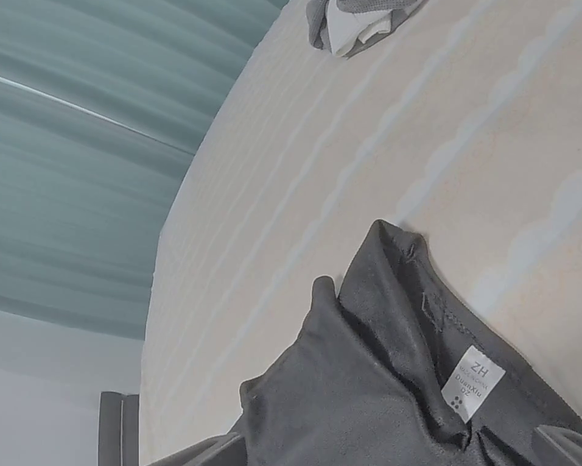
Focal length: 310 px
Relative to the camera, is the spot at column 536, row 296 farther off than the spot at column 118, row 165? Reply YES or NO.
NO
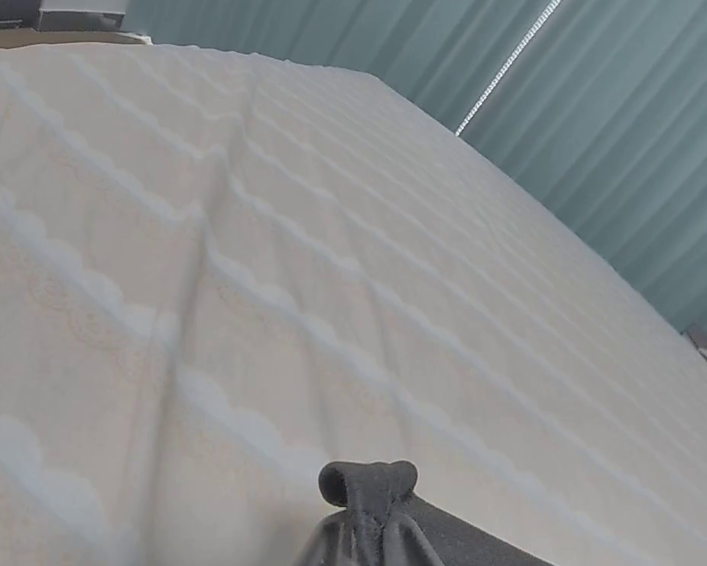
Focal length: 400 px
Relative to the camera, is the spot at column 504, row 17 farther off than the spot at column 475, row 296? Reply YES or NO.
YES
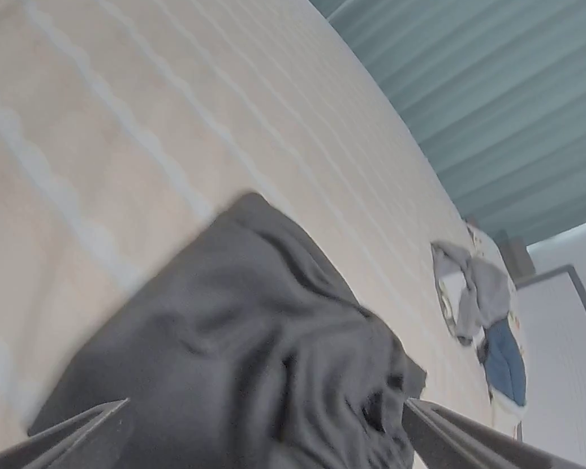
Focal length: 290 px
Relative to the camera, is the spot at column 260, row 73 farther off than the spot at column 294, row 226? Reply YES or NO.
YES
